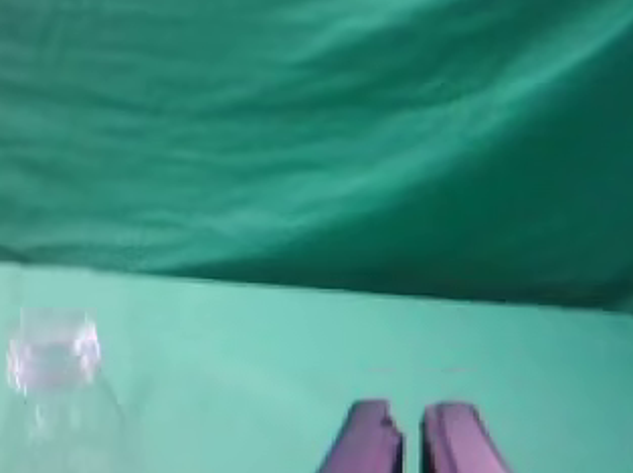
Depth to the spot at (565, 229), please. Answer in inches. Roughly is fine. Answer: 30
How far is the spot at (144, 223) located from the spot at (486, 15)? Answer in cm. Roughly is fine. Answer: 32
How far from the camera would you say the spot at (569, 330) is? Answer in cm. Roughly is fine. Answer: 72
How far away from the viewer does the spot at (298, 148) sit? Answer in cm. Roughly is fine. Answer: 76
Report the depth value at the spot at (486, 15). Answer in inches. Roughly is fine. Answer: 27
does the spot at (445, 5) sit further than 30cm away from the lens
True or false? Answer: True
